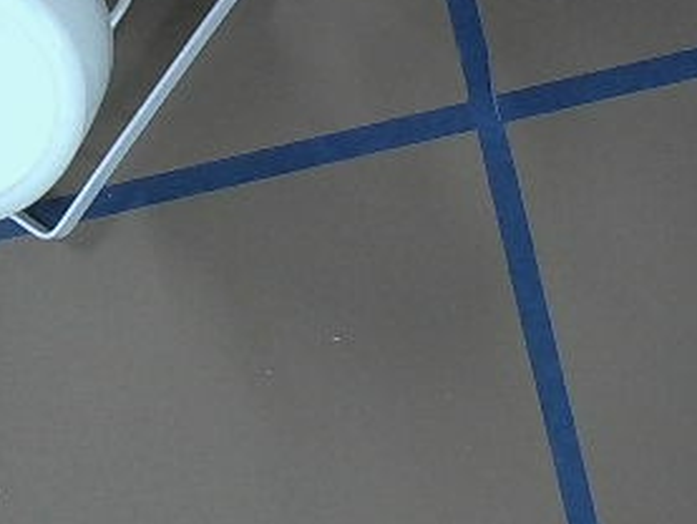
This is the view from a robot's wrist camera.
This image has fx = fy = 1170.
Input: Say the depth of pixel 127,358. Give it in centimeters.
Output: That's 40.6 cm.
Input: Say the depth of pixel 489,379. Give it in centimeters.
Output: That's 40.0 cm.
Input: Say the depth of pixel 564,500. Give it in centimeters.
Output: That's 39.9 cm.
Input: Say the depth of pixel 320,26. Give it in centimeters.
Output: That's 39.9 cm.
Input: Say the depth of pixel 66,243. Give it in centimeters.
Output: That's 40.6 cm.
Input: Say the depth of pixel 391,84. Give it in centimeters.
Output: That's 39.8 cm.
